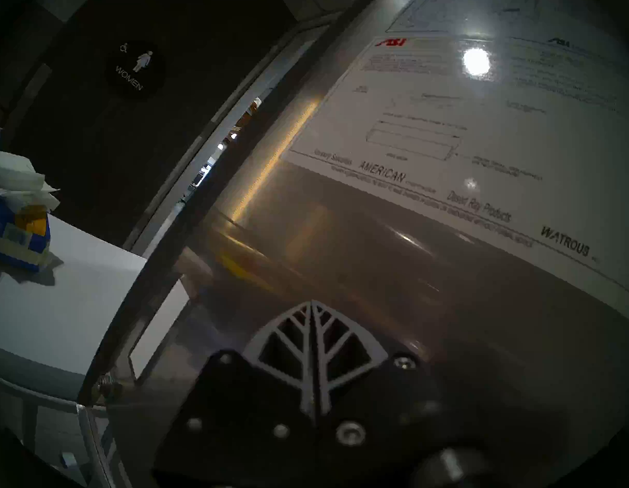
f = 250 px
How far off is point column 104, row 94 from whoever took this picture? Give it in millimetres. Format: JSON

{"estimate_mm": 948}

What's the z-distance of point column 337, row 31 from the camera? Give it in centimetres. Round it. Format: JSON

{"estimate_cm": 19}

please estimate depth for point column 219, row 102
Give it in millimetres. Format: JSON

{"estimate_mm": 1340}

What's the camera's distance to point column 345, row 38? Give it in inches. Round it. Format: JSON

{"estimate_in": 7}

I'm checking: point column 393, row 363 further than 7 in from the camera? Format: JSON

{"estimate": false}

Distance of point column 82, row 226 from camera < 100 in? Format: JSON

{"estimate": true}

